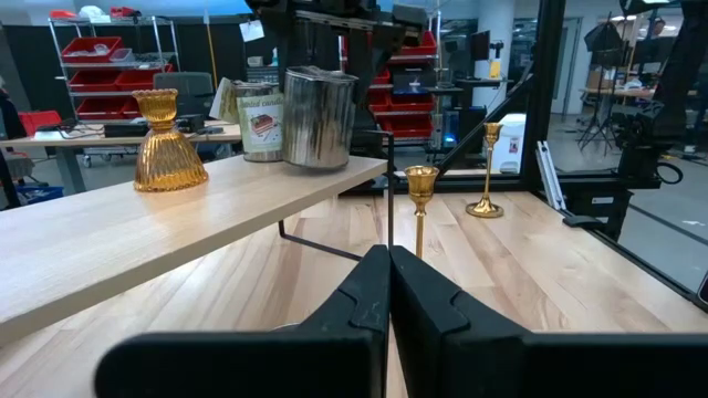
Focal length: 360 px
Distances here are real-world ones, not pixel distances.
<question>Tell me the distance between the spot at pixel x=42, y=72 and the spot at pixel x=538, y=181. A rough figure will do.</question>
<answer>The distance is about 461 centimetres.</answer>
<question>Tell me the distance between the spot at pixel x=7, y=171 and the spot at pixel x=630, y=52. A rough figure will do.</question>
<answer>The distance is about 525 centimetres.</answer>
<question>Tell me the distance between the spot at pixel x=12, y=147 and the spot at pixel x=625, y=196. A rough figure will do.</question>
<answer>The distance is about 286 centimetres.</answer>
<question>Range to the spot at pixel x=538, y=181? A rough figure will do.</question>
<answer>Looks like 75 centimetres.</answer>
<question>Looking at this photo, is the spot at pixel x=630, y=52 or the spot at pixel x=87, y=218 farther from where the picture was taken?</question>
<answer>The spot at pixel x=630, y=52 is more distant.</answer>
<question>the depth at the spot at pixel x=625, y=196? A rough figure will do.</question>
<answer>Looks like 70 centimetres.</answer>
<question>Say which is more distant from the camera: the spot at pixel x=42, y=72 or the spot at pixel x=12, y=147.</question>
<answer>The spot at pixel x=42, y=72 is farther.</answer>
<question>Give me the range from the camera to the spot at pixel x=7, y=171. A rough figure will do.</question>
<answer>It's 236 centimetres away.</answer>
